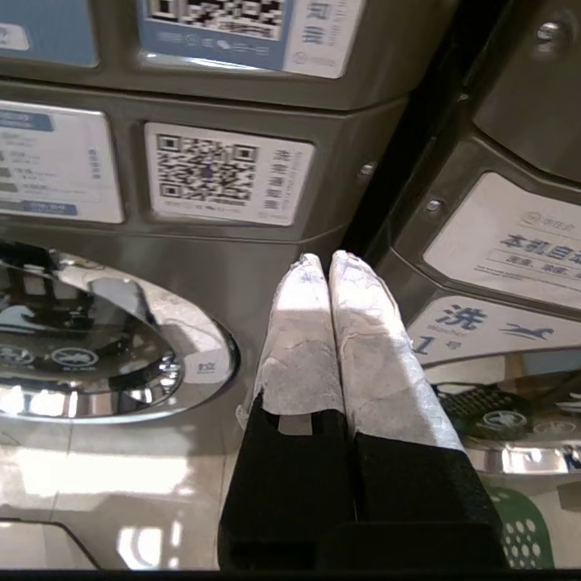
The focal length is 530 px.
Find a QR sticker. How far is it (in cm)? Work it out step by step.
Pixel: (226, 176)
Edge pixels: (148, 167), (303, 182)
Span in the image = √((303 - 148)² + (182 - 167)²) = 156 px
Real span ≈ 9.9 cm
Distance from the camera = focal length · real span / span in the image = 530 · 9.9 / 156 = 33.6 cm
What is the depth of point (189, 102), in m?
0.283
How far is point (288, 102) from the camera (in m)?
0.284
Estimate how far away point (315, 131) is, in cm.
30.4
